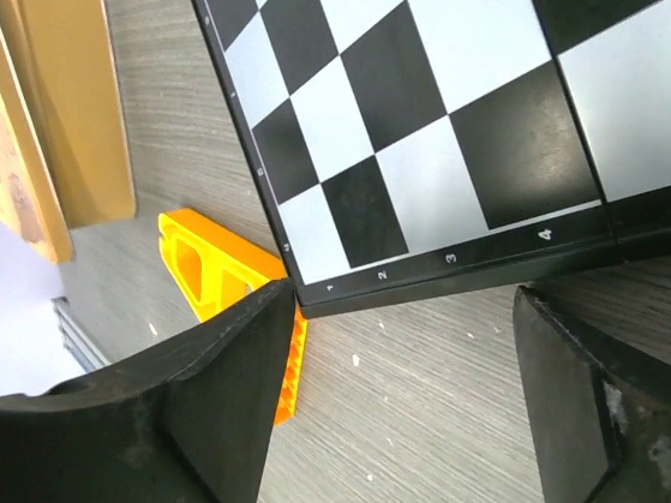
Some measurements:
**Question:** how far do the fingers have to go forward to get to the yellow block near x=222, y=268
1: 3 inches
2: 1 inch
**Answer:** 1

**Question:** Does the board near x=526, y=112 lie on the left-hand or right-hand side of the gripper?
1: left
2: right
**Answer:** 2

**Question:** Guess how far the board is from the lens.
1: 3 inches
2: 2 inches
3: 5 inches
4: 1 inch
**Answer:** 3

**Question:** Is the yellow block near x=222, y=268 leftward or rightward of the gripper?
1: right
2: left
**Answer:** 2

